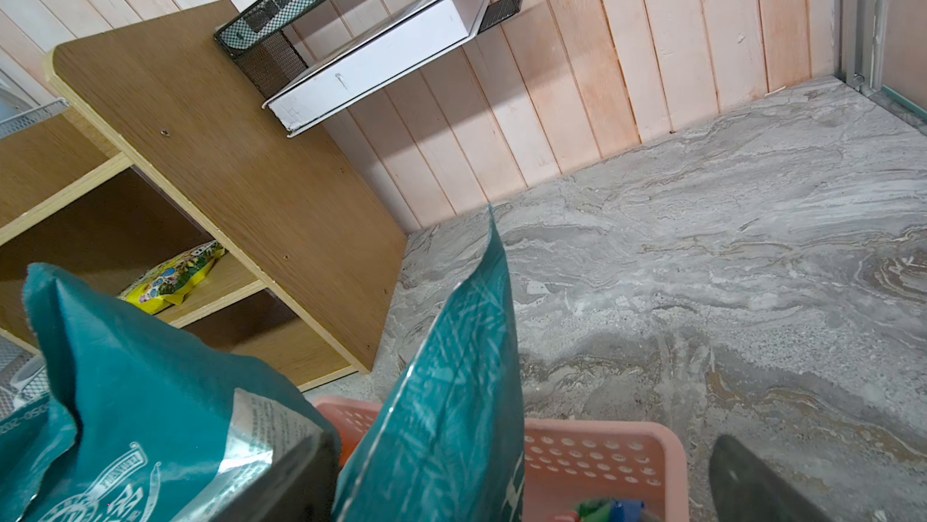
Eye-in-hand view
The teal fertilizer bag seen at (x=111, y=467) is positioned to the gripper's left.
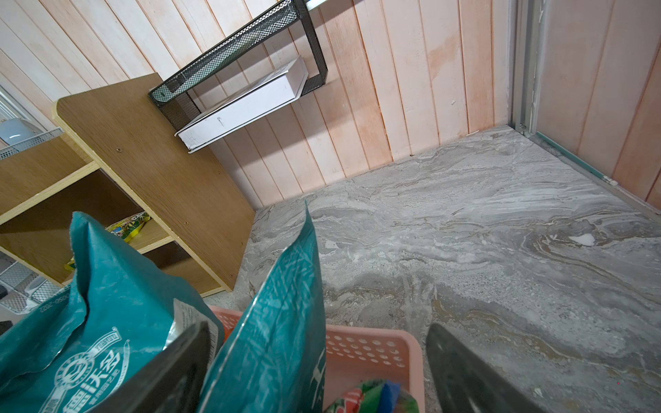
The pink basket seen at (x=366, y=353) is positioned to the gripper's right.
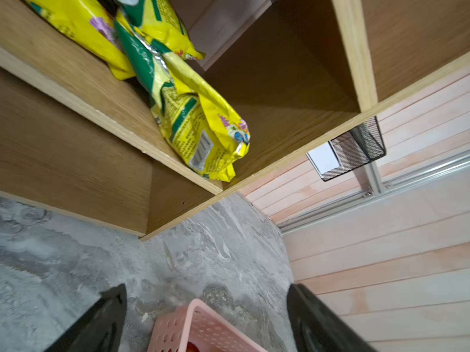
The pink basket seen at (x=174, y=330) is positioned to the gripper's left.
